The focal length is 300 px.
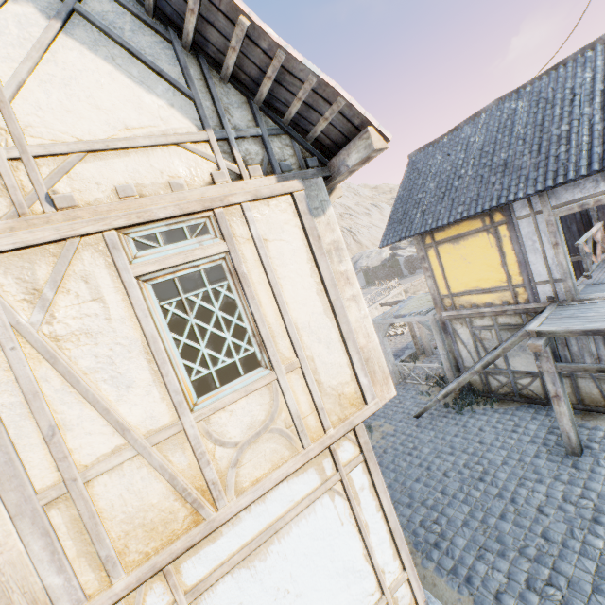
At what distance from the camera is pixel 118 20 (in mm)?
2930

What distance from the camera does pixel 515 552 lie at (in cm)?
539

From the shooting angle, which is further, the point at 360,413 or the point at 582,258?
the point at 582,258

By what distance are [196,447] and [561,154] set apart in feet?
29.8

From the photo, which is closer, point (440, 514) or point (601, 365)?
point (601, 365)

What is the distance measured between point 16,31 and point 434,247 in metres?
9.80

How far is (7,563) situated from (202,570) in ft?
5.15

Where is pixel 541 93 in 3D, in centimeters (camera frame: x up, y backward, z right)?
(570, -823, 650)

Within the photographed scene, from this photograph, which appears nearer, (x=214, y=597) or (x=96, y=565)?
(x=96, y=565)

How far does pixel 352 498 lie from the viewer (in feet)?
12.4

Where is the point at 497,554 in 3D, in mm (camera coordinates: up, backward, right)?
(-4554, -5469, 3529)

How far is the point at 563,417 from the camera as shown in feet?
22.1

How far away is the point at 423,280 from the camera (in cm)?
3866

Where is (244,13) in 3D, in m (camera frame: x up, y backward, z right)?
(2.62, -2.74, -0.53)

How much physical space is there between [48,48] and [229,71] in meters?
1.58

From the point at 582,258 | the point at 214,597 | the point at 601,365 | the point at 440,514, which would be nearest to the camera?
the point at 214,597

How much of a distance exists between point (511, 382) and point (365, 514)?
25.3ft

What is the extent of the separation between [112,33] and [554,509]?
9.85 metres

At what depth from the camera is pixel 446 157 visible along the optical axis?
1020 cm

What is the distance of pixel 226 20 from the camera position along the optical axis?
2.85 meters

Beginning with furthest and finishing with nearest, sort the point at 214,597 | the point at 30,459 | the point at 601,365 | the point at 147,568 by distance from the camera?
1. the point at 601,365
2. the point at 214,597
3. the point at 147,568
4. the point at 30,459

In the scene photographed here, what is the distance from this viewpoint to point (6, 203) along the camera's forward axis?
242cm

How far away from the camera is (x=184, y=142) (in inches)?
122
